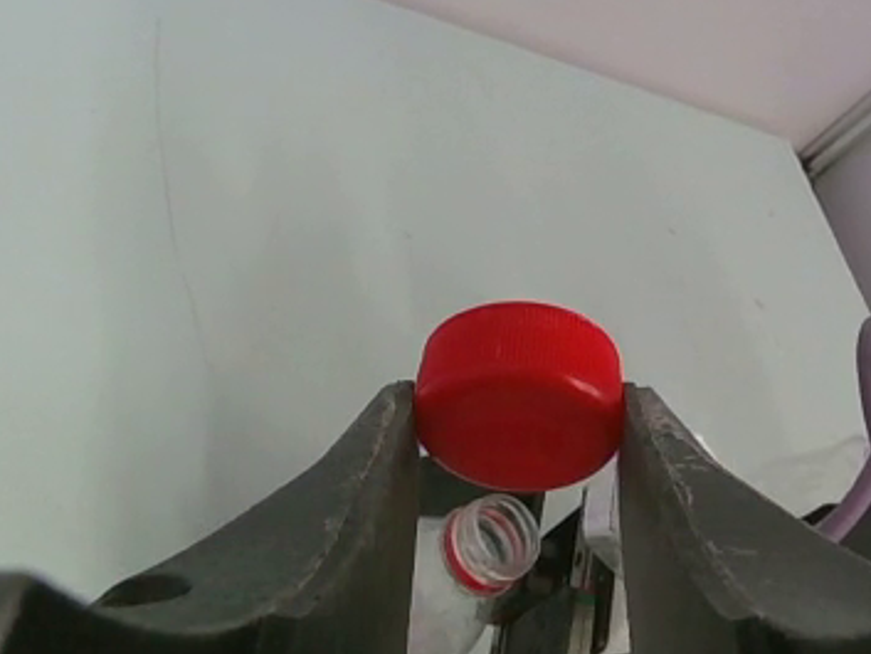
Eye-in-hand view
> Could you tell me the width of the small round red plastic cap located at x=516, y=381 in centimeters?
2.9 centimetres
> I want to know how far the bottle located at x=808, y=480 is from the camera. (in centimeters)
47.3 centimetres
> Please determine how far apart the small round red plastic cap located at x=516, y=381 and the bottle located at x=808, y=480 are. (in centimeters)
37.3 centimetres
